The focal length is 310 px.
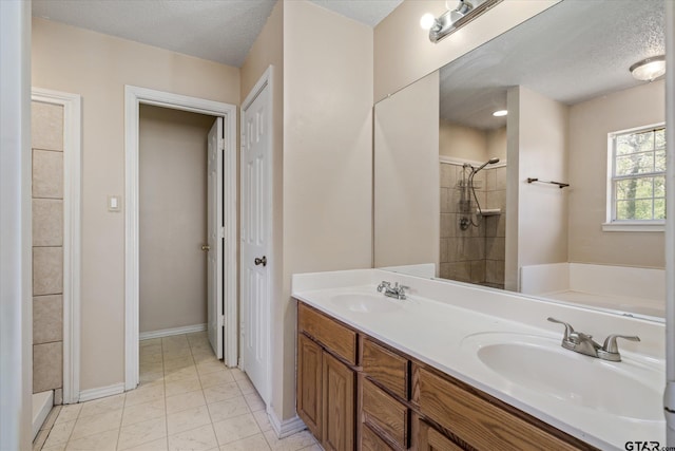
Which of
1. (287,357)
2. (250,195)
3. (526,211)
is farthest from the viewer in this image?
(250,195)

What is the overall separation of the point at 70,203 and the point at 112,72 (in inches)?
36.9

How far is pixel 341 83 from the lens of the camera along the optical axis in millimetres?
1909

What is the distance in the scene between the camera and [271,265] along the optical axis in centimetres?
185

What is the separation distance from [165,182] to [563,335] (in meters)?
3.37

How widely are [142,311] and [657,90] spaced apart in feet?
12.5

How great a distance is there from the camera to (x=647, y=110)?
953 millimetres

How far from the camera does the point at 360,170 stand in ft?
6.46

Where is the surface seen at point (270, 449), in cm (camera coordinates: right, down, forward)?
(-35, 116, 163)

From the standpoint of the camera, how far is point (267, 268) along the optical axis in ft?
6.34

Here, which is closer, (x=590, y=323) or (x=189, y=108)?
(x=590, y=323)

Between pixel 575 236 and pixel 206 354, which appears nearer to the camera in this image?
pixel 575 236

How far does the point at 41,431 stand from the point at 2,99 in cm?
204

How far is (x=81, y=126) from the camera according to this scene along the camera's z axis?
6.78ft

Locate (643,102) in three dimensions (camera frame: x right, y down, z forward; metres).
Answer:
(0.94, -0.37, 0.96)

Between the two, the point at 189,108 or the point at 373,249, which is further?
the point at 189,108

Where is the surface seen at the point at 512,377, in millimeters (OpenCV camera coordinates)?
(554, 482, 998)

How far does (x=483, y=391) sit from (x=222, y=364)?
2.37m

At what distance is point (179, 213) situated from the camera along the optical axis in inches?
128

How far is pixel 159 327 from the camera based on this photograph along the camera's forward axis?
3186 millimetres

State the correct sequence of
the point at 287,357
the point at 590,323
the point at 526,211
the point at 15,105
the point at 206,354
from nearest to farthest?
1. the point at 15,105
2. the point at 590,323
3. the point at 526,211
4. the point at 287,357
5. the point at 206,354

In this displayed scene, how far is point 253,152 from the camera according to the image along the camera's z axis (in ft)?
7.29

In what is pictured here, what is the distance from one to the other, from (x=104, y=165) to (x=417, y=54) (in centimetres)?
213
